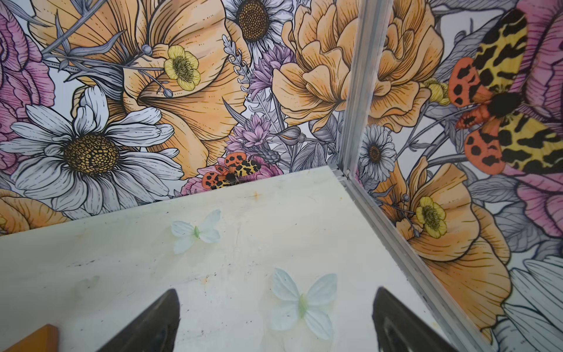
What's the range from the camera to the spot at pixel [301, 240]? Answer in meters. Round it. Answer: 0.37 m
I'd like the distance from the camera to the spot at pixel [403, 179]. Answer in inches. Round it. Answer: 15 in
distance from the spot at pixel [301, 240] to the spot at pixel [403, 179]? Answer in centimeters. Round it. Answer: 22 cm
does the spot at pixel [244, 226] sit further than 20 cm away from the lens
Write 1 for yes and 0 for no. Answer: 1
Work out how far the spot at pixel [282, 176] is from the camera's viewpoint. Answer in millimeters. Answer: 501 mm
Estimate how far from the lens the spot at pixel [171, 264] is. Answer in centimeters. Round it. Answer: 35 cm
